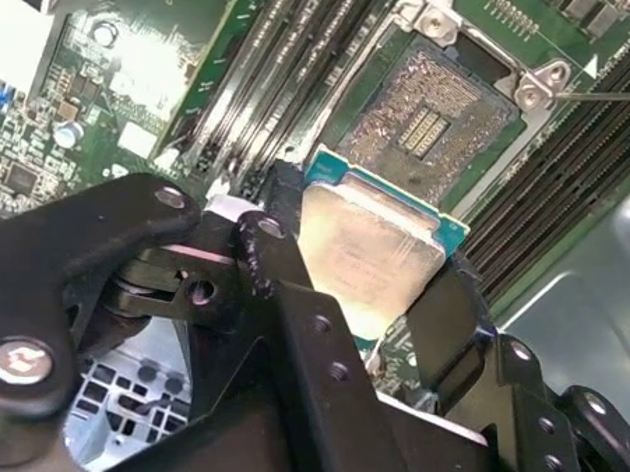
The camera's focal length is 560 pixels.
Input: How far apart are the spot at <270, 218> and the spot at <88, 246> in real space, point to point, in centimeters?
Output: about 4.0 cm
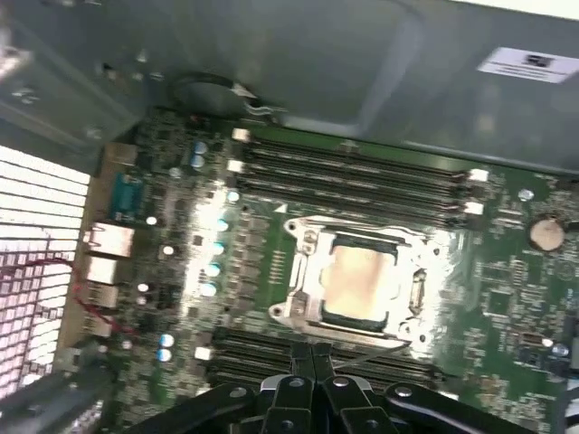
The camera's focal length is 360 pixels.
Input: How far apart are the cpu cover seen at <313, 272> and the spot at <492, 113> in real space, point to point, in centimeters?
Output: about 12.9 cm
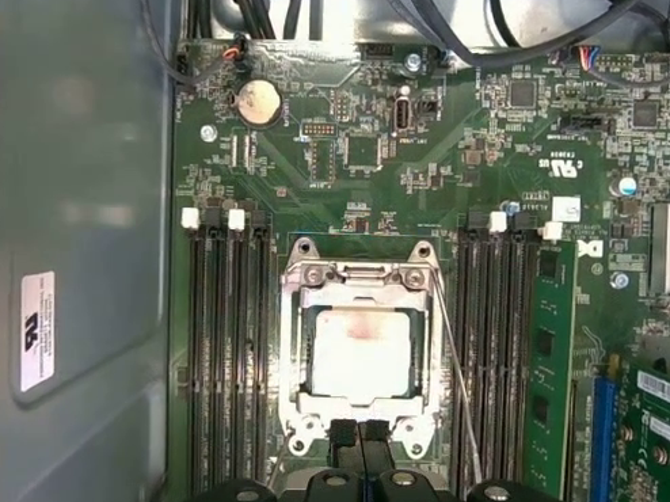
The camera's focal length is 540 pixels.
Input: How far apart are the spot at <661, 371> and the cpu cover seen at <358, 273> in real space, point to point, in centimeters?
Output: about 12.9 cm
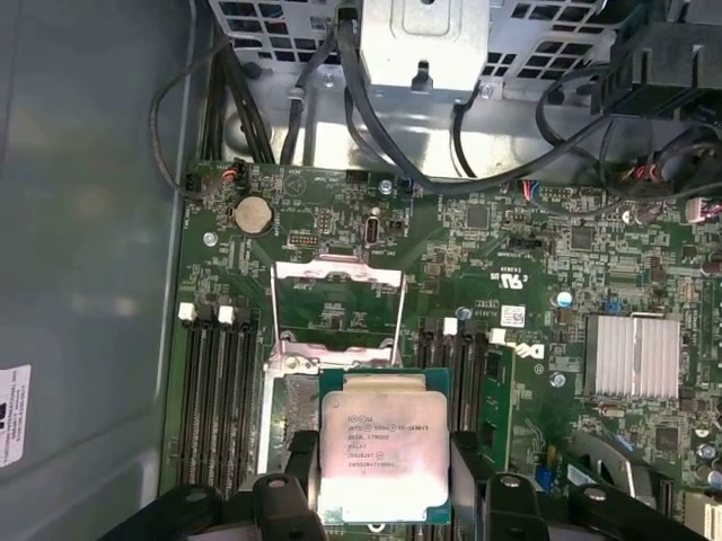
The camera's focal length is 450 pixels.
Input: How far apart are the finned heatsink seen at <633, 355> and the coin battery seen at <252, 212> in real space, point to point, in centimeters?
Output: about 21.4 cm
